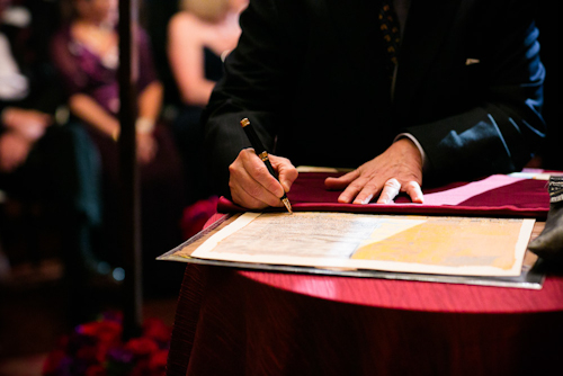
depth reading for the fountain pen ... 98.6 cm
depth diff the point at (310, 86) - the red velvet cloth @ (479, 204) ... 30.3 cm
the document on table @ (372, 242) camera range ... 84.0 cm
measured depth of the point at (389, 6) ... 122.0 cm
